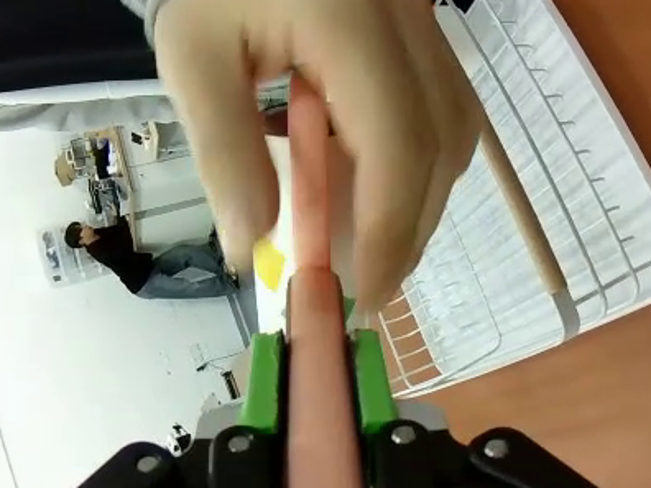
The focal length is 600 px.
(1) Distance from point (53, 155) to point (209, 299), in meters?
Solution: 2.10 m.
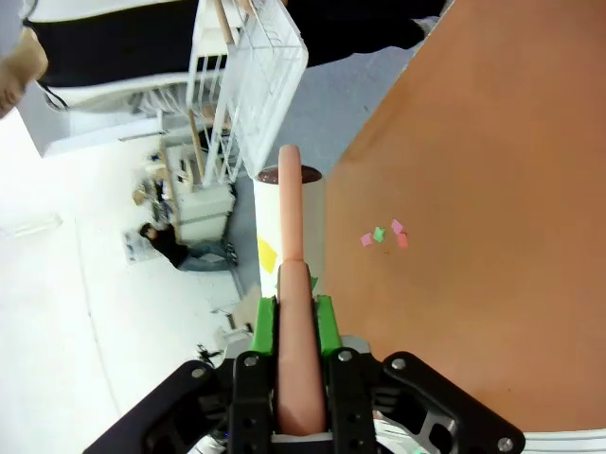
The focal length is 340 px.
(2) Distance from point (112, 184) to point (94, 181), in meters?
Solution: 0.34 m.
